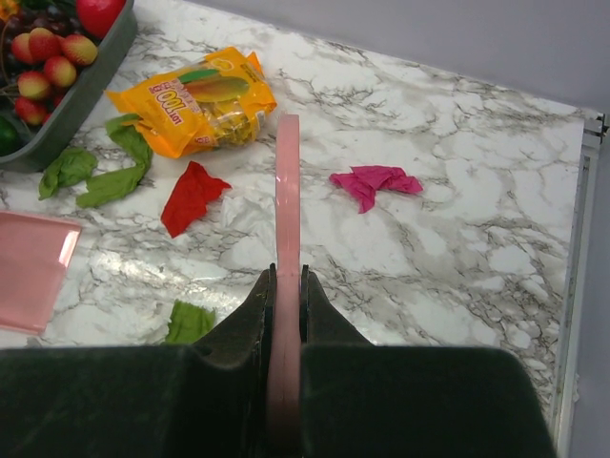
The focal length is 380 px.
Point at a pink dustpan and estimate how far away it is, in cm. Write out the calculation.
Pixel: (36, 243)
Opposite edges: (22, 331), (41, 217)
Span in the image = √((41 - 22)² + (331 - 217)²) = 116 px
Physical span ≈ 14.9 cm
Depth = focal length · physical span / span in the image = 380 · 14.9 / 116 = 48.8 cm
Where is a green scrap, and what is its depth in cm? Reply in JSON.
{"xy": [74, 164], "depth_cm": 51.4}
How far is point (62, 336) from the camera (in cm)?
45.2
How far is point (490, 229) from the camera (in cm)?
49.4
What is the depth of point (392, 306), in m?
0.46
